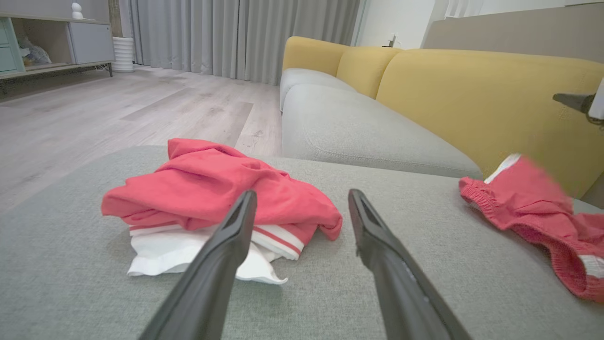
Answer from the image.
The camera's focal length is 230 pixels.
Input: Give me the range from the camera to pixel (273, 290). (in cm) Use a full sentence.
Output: Pixel (273, 290) is at a depth of 17.9 cm.
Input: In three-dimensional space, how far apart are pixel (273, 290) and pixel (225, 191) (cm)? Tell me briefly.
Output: Straight-line distance, pixel (273, 290) to pixel (225, 191): 8.6 cm.
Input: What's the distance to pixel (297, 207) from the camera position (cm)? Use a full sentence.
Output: Pixel (297, 207) has a depth from the camera of 20.5 cm.
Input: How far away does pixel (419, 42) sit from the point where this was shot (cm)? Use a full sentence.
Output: From the look of it, pixel (419, 42) is 165.4 cm from the camera.
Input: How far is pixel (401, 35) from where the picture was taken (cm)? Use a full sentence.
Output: The scene depth at pixel (401, 35) is 189.9 cm.
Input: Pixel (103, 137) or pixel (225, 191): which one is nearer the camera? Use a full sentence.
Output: Of pixel (103, 137) and pixel (225, 191), the one in front from the camera's view is pixel (225, 191).
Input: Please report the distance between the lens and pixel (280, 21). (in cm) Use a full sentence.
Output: The camera is separated from pixel (280, 21) by 305.0 cm.
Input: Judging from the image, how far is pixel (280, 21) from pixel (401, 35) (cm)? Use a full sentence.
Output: Measured in 3D, the distance from pixel (280, 21) to pixel (401, 35) is 185.5 cm.
